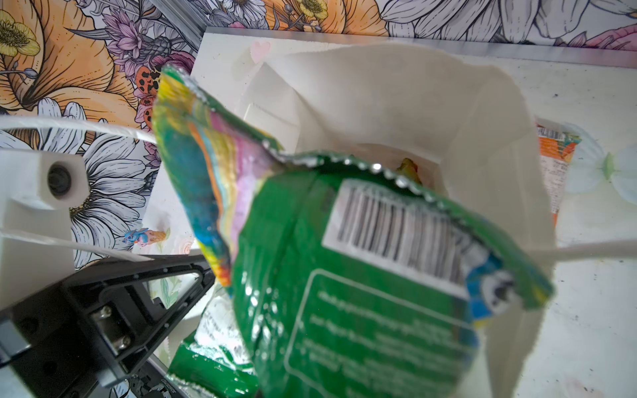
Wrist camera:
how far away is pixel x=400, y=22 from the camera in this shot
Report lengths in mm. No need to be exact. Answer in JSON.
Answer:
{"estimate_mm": 366}
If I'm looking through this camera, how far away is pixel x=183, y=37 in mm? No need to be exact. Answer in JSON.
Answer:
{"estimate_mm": 574}
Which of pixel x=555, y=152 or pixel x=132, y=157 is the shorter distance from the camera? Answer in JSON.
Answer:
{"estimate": "pixel x=555, y=152"}
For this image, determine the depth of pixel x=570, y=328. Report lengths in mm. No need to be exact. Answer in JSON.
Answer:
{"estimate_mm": 262}
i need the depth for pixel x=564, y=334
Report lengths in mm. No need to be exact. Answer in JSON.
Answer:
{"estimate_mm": 263}
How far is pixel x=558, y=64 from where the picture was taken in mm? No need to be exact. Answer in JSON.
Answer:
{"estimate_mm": 294}
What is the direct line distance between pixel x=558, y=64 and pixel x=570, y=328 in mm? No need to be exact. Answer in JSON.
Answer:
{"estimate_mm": 311}
